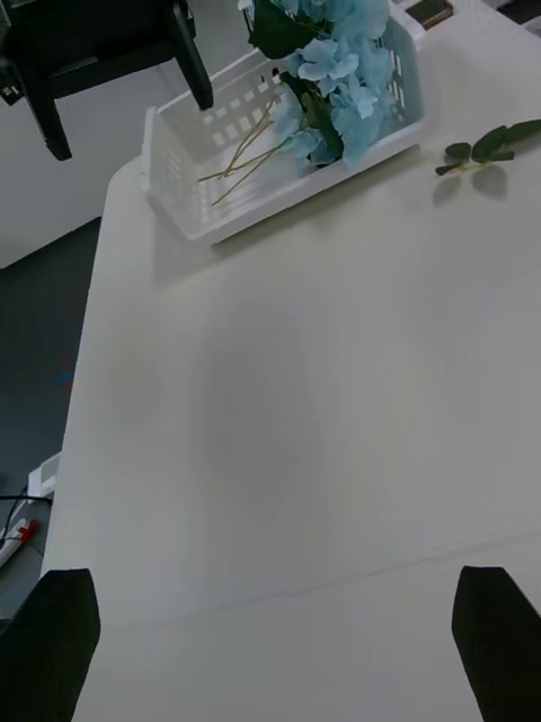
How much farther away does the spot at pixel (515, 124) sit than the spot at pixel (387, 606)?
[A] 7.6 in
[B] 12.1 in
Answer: A
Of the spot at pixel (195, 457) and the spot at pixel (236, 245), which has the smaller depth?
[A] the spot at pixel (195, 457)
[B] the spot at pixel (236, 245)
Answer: A
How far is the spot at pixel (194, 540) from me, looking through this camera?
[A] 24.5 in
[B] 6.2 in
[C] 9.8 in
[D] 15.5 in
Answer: D
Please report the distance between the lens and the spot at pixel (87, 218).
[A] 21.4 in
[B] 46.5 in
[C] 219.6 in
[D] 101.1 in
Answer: D
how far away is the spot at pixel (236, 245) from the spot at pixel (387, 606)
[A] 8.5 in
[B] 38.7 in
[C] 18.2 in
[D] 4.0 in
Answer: C
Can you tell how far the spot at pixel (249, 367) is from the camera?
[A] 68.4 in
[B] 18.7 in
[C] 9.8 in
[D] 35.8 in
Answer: B
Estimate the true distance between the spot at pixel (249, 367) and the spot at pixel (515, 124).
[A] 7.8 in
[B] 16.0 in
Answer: B
